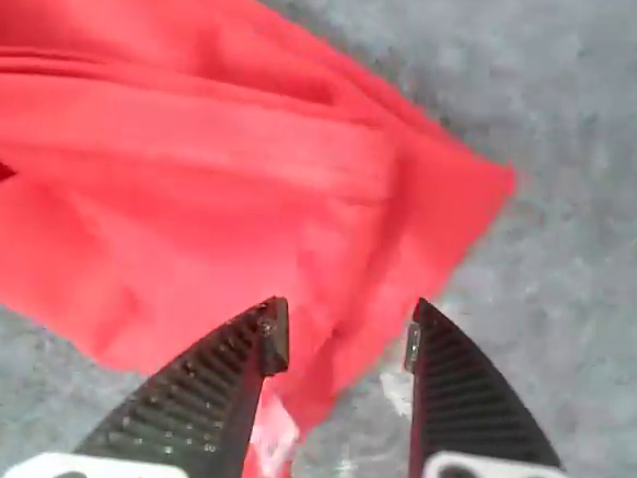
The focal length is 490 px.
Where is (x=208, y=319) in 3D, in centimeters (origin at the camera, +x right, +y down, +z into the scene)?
(-3.9, 2.9, 17.6)

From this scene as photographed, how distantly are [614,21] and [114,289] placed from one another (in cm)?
18.1

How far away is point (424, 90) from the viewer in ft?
0.478

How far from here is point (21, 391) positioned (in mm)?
203

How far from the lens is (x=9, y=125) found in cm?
14.5

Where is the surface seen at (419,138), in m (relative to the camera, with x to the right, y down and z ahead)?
(0.030, -0.030, 0.145)

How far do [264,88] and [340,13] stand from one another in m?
0.030

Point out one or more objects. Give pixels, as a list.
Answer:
- red shirt (184, 179)

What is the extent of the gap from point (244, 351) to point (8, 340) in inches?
5.17

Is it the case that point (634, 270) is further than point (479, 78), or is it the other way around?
point (634, 270)

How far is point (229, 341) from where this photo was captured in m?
0.113

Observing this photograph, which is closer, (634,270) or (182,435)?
(182,435)

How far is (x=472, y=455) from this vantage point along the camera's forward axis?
80 mm

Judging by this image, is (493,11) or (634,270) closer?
(493,11)

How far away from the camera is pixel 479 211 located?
160 mm

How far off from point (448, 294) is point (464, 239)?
24mm

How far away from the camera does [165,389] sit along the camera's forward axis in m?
0.095

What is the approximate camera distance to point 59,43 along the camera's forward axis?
14.4 cm
